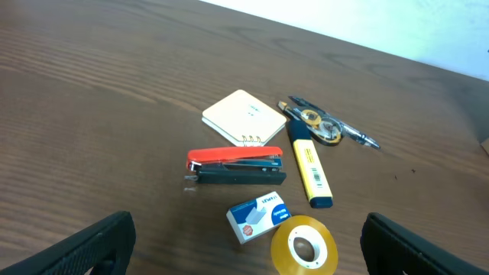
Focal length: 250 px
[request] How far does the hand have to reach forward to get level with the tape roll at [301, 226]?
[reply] about 0.093 m
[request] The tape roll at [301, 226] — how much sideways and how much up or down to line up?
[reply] right by 0.050 m, then down by 0.096 m
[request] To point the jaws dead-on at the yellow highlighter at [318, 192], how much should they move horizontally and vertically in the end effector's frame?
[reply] right by 0.074 m, then down by 0.090 m
